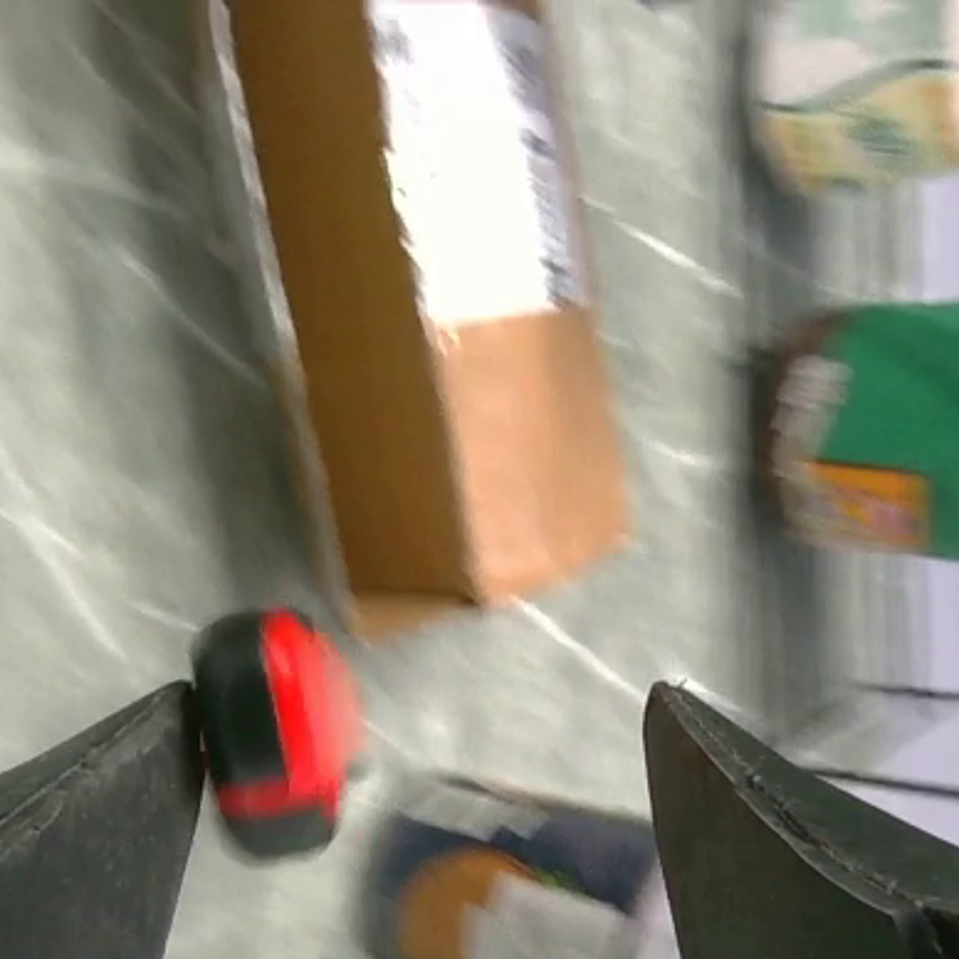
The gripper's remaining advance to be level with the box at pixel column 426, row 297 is 12 cm.
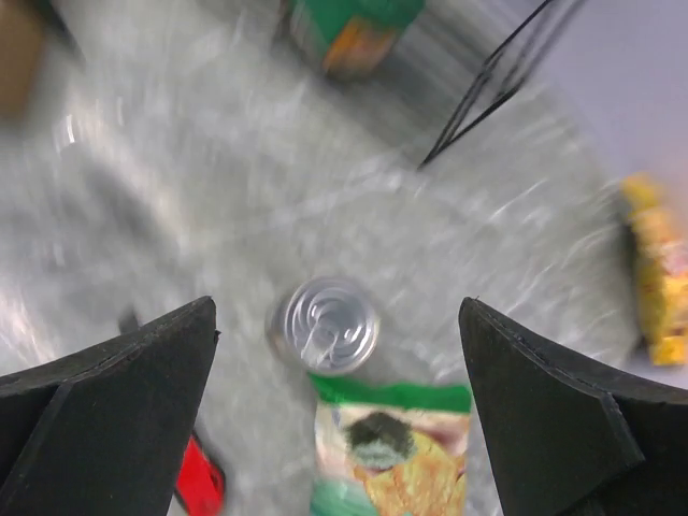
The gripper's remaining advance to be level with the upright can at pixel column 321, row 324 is 8 cm.
